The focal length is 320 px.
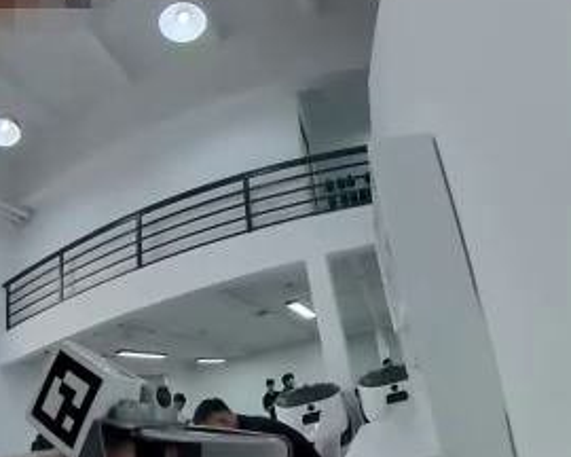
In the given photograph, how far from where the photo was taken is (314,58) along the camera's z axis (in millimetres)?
4443

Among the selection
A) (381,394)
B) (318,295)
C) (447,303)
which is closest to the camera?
(447,303)

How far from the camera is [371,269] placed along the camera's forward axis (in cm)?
373.4

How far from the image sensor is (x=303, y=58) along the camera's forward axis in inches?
176.53

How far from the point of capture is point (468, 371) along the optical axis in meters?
0.796

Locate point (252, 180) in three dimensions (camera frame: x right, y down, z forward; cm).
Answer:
(-38.2, -54.8, 408.8)

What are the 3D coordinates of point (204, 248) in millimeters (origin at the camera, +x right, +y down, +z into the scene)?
(-895, 199, 3831)

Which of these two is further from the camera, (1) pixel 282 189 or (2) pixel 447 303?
(1) pixel 282 189

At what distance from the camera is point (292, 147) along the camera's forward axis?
13.712ft

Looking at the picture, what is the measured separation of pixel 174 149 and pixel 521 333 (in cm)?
484.8

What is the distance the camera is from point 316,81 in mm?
4438

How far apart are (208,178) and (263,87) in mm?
1359

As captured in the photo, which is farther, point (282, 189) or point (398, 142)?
point (282, 189)

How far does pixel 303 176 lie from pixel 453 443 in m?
3.387

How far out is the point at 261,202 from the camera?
3.935m

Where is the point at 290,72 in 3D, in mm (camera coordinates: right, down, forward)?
(-33, -2028, 4465)

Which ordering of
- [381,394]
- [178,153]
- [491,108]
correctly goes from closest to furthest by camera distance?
[491,108], [381,394], [178,153]

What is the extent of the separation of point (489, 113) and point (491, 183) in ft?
0.529

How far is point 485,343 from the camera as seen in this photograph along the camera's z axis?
0.811 metres

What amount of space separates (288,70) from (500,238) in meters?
4.384

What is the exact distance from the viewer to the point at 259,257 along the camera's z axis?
3541 mm

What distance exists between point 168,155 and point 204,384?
3897 mm

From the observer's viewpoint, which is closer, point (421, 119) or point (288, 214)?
point (421, 119)
